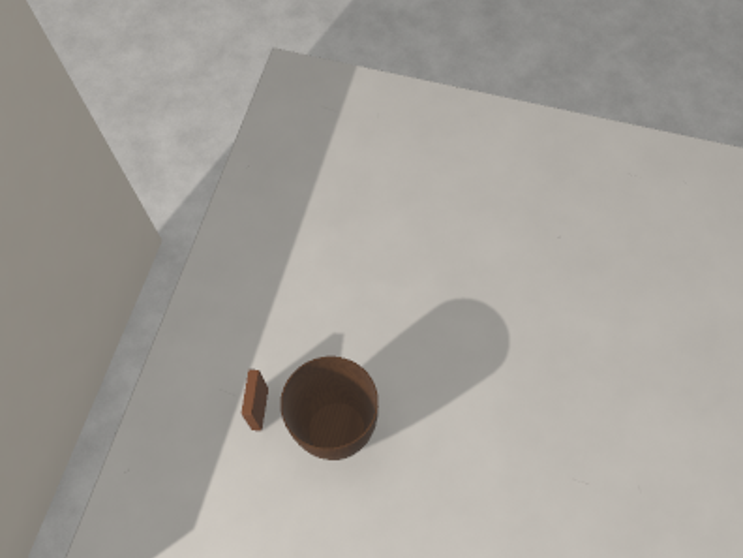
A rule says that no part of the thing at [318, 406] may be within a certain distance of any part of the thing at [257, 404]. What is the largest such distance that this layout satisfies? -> 3.0cm
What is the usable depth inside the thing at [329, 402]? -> 8.3cm
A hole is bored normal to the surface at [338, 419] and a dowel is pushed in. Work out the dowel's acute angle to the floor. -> 90 degrees
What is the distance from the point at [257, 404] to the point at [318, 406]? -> 5.8cm
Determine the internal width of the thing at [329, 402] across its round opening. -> 7.7cm
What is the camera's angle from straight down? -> 26 degrees
